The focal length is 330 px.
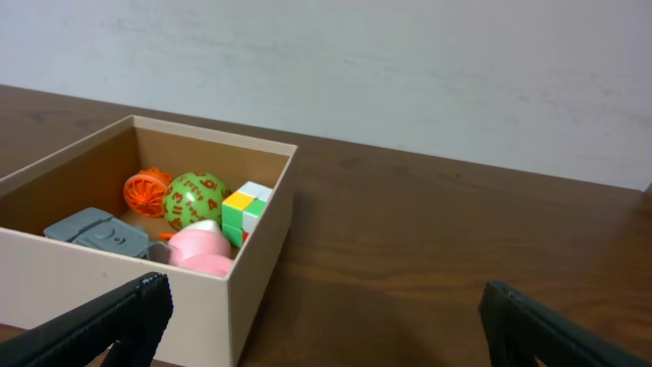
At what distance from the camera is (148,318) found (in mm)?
86

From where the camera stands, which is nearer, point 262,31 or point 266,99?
point 262,31

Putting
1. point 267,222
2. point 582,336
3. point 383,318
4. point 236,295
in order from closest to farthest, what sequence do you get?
1. point 582,336
2. point 236,295
3. point 267,222
4. point 383,318

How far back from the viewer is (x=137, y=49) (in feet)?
1.860

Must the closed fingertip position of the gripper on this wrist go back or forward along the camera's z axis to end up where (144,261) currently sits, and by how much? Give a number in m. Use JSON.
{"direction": "forward", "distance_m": 0.090}

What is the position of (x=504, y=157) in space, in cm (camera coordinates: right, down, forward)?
(32.8, -4.4, 59.4)

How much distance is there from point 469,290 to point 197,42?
1.773 feet

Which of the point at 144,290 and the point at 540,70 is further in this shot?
the point at 540,70

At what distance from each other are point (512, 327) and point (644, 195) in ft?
2.391

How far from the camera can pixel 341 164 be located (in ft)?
1.740

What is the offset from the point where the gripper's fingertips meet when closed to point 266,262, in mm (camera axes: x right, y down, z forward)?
(-47, 32, 181)

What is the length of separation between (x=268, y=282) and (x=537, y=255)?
12.70 inches

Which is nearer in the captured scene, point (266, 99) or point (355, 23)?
point (355, 23)

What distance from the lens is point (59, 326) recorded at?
6.5cm

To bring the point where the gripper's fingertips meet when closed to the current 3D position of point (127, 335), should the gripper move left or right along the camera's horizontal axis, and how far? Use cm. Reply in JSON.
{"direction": "left", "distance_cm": 4.6}

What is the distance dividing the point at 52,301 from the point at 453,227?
0.403 metres

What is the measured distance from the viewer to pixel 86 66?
1.952 ft

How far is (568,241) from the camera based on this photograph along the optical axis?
1.414ft

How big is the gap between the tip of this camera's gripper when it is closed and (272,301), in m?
0.214

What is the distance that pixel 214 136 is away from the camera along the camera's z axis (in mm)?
340

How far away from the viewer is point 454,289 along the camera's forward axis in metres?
0.332

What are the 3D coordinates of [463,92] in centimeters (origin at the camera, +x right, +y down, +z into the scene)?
(23.0, -14.8, 54.1)

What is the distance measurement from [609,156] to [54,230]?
779 millimetres

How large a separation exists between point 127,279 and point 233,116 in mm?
456

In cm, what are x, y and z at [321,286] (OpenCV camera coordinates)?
(-0.2, 9.9, 31.3)

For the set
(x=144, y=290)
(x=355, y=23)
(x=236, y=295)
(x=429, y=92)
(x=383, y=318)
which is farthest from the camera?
(x=429, y=92)

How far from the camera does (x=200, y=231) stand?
10.93 inches
